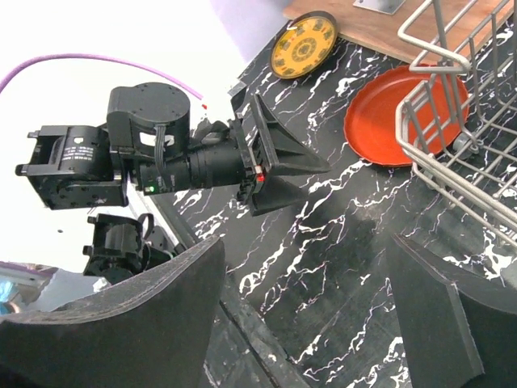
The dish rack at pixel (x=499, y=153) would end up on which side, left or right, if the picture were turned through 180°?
left
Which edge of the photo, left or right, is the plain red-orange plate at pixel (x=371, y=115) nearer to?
right
